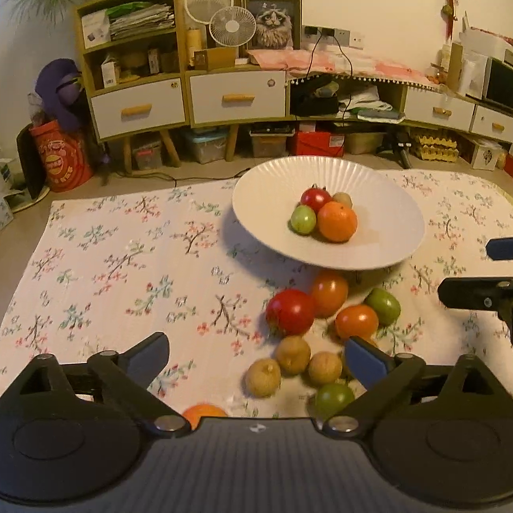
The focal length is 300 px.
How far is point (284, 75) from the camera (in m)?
0.913
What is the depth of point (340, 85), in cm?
100.2
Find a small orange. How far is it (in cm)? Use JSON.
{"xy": [337, 221], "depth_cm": 28.1}
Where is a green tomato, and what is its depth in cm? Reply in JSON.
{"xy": [383, 302], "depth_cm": 22.5}
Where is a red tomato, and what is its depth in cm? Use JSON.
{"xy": [291, 309], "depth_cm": 21.6}
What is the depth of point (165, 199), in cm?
37.4
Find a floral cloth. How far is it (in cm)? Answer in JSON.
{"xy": [118, 269], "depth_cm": 28.2}
